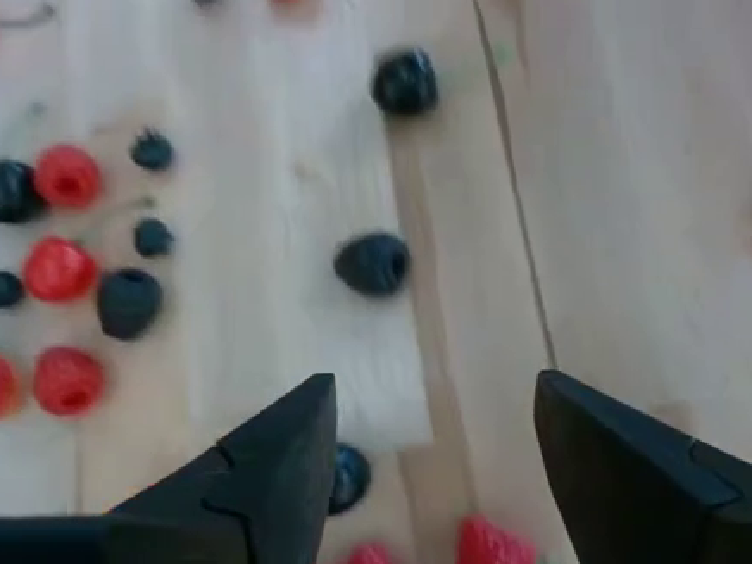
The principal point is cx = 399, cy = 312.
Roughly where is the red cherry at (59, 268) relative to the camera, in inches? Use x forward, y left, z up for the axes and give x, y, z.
(8.0, 4.8, 0.6)

